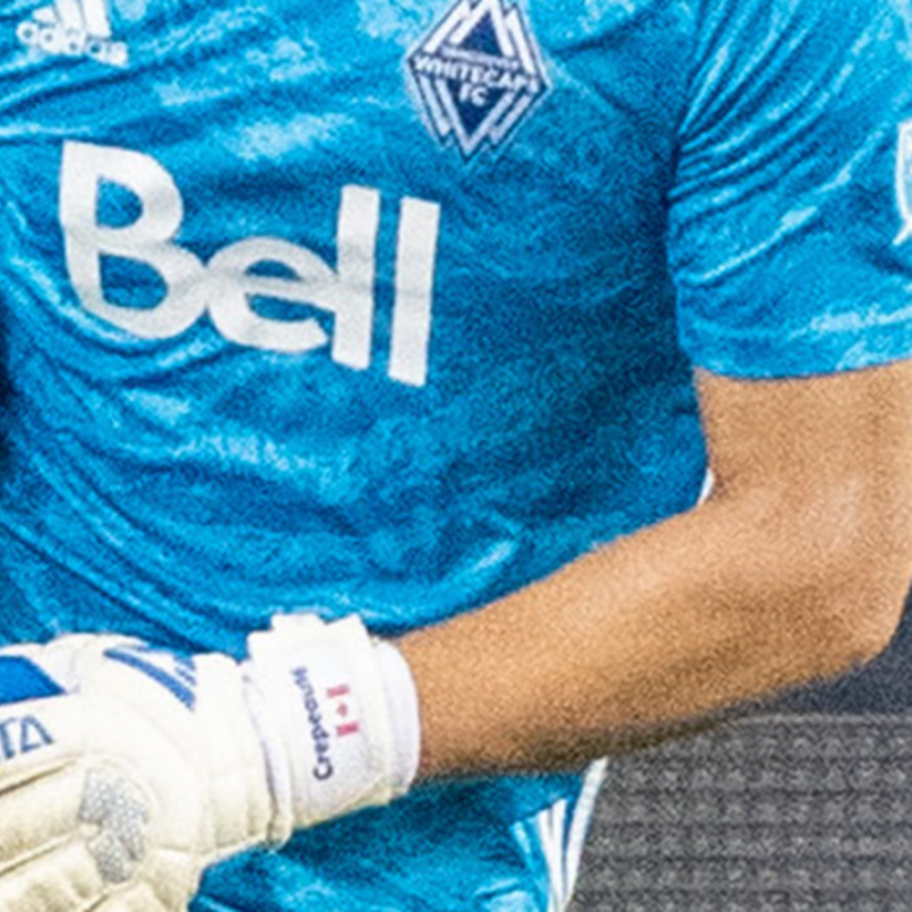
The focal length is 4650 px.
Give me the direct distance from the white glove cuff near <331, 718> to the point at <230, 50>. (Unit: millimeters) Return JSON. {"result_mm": 321}
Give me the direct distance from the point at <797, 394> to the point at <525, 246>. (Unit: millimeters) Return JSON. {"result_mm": 151}
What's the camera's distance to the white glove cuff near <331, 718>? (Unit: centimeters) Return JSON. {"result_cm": 198}
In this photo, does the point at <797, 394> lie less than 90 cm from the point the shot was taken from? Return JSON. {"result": false}
